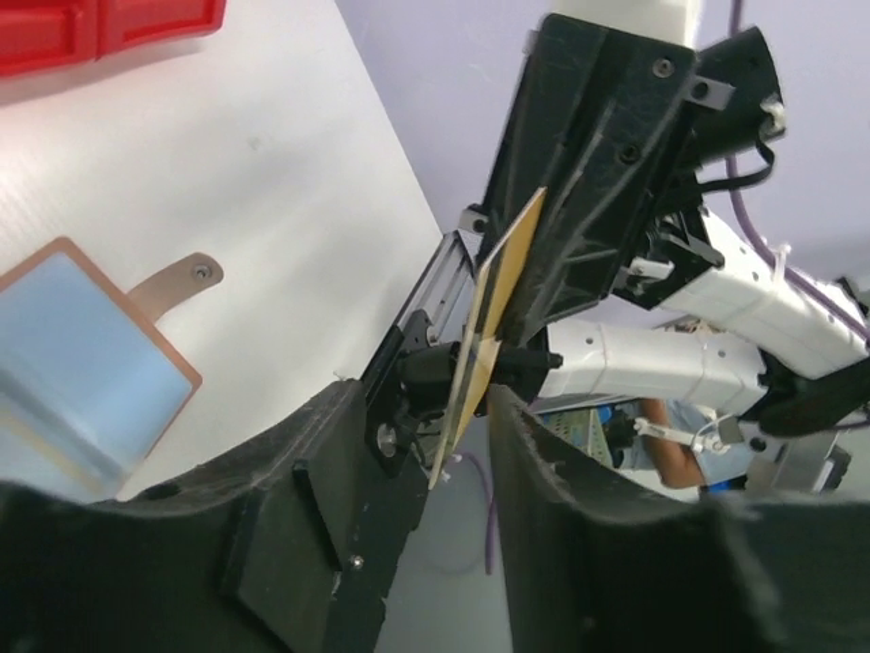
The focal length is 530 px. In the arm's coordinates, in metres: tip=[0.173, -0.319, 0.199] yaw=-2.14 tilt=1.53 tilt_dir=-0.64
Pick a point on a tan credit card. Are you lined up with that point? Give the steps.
Tan credit card: at (499, 272)
Spot straight below the gripper: (37, 484)
Offset right in the image ≈ 0.002 m
Offset up in the image ≈ 0.034 m
Image right, in the arm's axes = (cos(yaw), sin(yaw)) = (cos(-2.14), sin(-2.14)) = (-0.539, -0.842)
Image up, in the arm's axes = (-sin(yaw), cos(yaw)) = (0.842, -0.539)
Move = offset right × image right + offset up × image up = 0.002 × (-0.539, -0.842) + 0.034 × (0.842, -0.539) = (0.028, -0.020) m
Goal = tip + move = (0.173, -0.319) + (0.028, -0.020) = (0.201, -0.339) m
Length of the move = √(0.028² + (-0.020)²) = 0.034 m
Lined up (within 0.02 m)? 0.034 ≥ 0.02, so no
